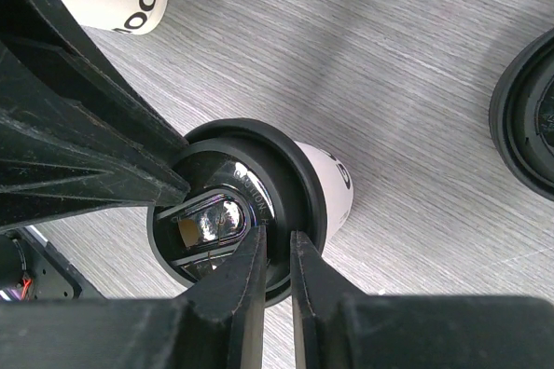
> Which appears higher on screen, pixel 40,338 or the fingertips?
the fingertips
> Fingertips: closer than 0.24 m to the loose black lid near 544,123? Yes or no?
yes
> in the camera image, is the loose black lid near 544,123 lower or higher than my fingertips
higher
